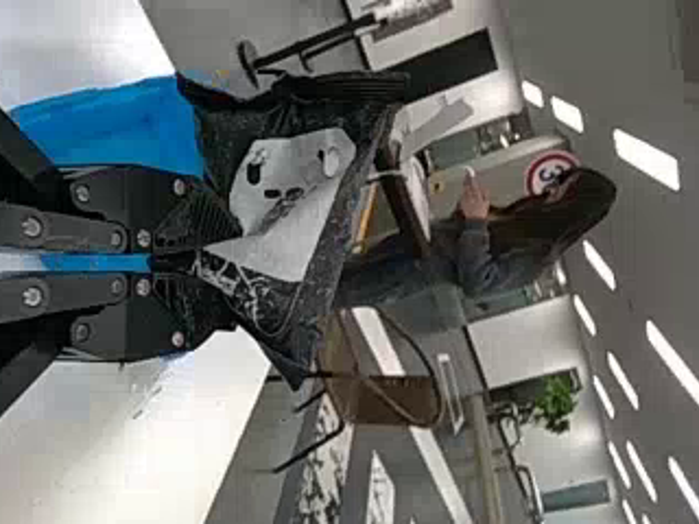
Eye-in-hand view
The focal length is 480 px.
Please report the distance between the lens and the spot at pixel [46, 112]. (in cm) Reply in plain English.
Roughly 41 centimeters from the viewpoint.

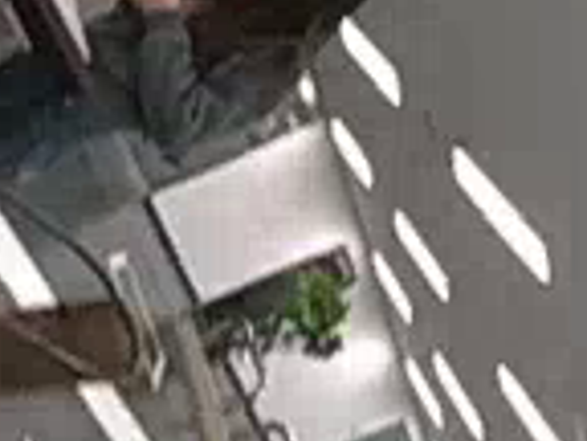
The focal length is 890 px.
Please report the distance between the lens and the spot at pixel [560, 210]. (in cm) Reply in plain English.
Roughly 479 centimeters from the viewpoint.

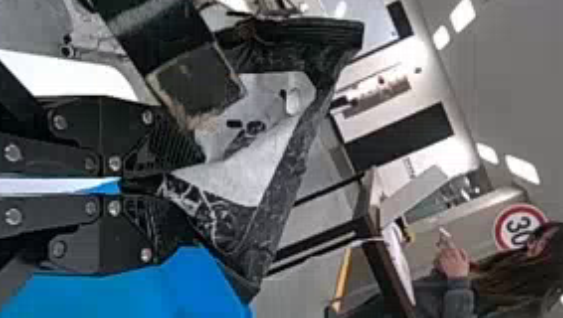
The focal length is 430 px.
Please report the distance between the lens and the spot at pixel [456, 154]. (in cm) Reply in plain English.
Roughly 702 centimeters from the viewpoint.

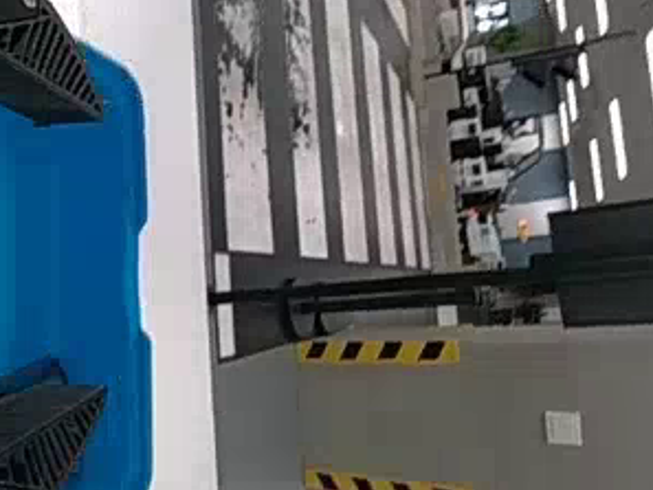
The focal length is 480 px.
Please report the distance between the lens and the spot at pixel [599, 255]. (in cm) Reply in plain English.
Roughly 134 centimeters from the viewpoint.

